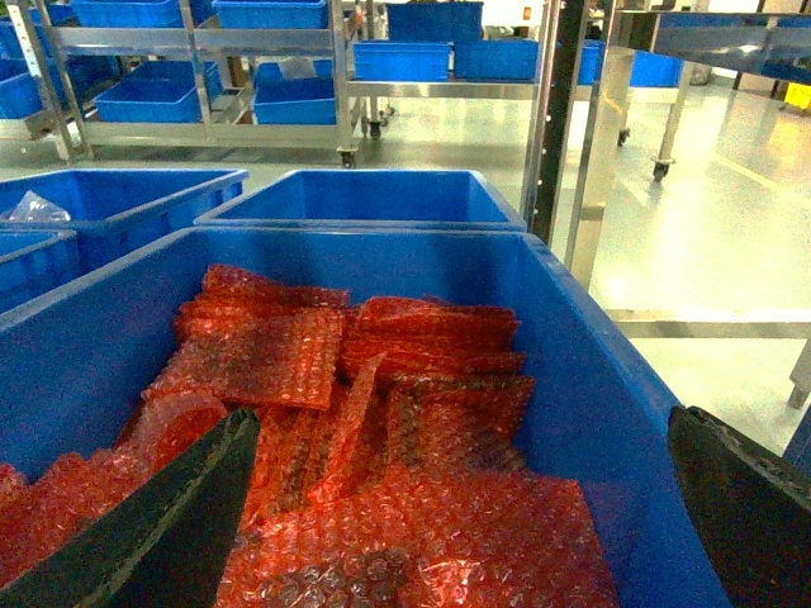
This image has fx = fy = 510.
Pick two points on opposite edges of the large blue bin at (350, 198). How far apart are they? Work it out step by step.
True size ≈ 34.9 cm
Edge pixels: (237, 197), (506, 201)
Size in the image = √((506 − 237)² + (201 − 197)²) = 269 px
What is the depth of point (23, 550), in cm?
23.1
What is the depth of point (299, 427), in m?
0.333
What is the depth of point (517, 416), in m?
0.408
